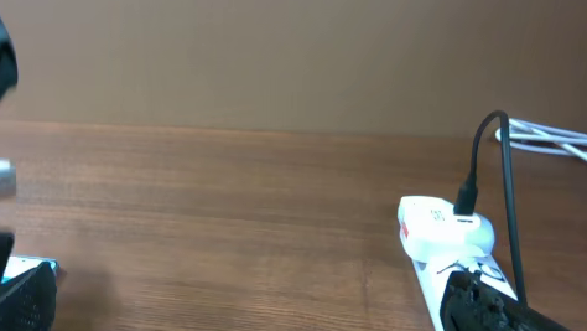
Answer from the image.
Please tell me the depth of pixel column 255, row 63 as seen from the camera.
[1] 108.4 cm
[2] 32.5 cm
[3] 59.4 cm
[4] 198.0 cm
[3]
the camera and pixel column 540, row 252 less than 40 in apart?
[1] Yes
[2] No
[1]
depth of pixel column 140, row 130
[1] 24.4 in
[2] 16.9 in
[1]
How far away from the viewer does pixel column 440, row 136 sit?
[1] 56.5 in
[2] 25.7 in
[2]
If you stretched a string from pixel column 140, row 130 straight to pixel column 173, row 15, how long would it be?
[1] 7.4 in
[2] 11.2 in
[1]
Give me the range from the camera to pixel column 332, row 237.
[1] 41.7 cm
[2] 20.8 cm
[1]
